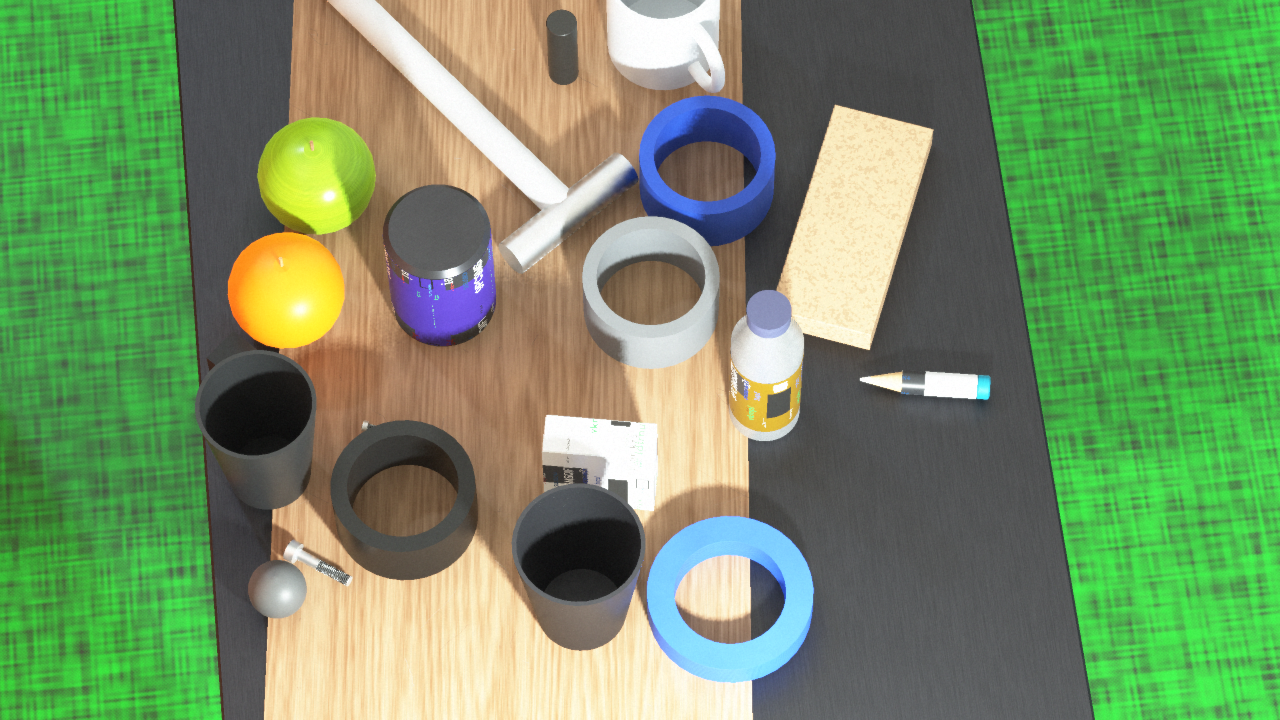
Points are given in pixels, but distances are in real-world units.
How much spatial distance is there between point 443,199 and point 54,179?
93.0 cm

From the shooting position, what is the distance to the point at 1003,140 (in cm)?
364.6

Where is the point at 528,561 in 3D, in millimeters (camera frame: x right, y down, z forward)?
(-75, 135, 2721)

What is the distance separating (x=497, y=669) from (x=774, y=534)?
210mm

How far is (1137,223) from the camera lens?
3.608 metres

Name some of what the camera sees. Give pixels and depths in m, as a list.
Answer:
- bottle [766, 368]: 2.732 m
- ball [277, 589]: 2.740 m

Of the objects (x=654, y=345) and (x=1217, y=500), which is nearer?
(x=654, y=345)

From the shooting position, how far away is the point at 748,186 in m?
2.865

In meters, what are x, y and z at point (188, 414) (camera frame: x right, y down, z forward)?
(-0.392, 0.047, 3.529)

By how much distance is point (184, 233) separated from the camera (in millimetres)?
3609

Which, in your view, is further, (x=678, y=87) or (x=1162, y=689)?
(x=1162, y=689)

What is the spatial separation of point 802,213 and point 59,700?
0.890 metres

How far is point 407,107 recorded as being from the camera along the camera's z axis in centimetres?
295.1

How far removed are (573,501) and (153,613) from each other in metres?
0.832

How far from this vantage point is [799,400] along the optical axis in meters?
2.812

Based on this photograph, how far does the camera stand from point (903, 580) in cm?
278.3

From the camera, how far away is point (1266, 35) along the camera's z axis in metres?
3.694
